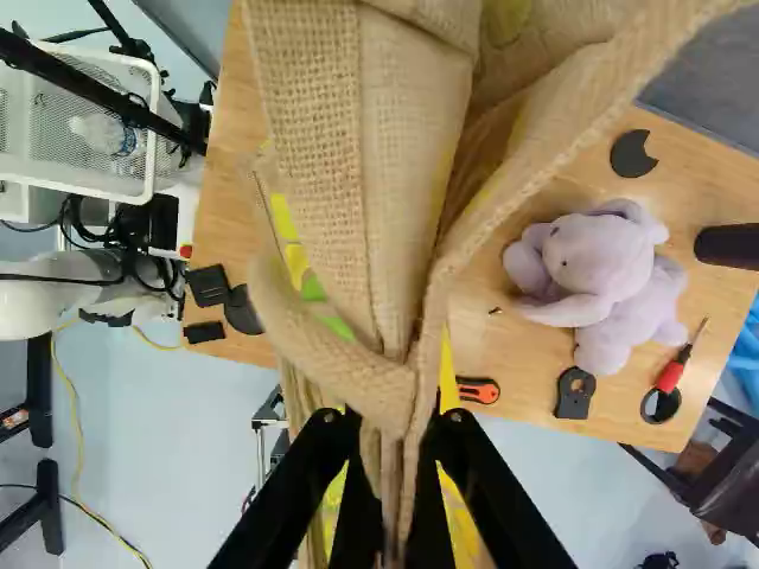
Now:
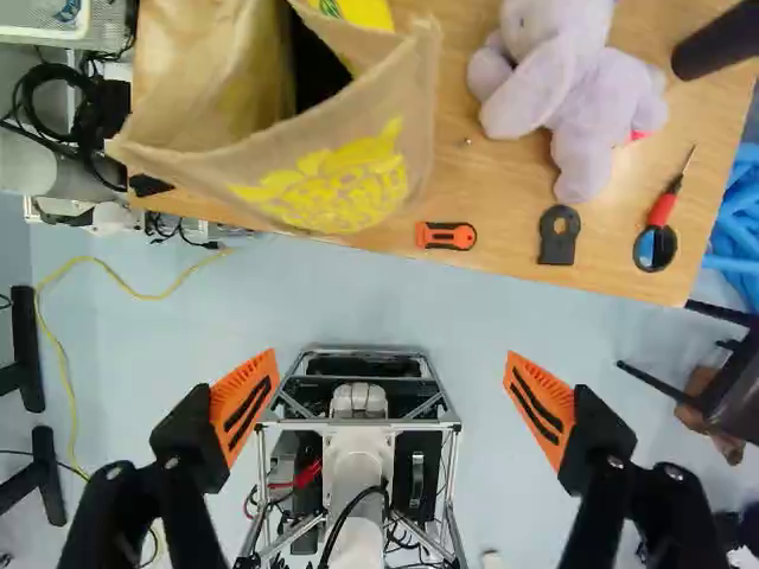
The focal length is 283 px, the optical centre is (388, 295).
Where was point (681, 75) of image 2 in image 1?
[701, 259]
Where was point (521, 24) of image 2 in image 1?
[563, 264]
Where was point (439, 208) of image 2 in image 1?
[466, 364]
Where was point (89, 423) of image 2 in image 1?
[94, 461]
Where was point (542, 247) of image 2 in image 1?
[559, 400]
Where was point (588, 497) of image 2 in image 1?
on the gripper
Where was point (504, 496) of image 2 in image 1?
hidden
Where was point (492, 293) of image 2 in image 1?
hidden
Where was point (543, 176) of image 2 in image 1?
[564, 340]
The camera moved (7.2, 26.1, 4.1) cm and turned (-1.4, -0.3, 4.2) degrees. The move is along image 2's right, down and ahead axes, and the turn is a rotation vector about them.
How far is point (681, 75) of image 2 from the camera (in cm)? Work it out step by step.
Match in image 1: (701, 259)
Lens distortion: too large to triangulate
Estimated depth ≈ 46.0 cm
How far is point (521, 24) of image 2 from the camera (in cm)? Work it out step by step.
Match in image 1: (563, 264)
Lens distortion: too large to triangulate
Estimated depth ≈ 33.4 cm
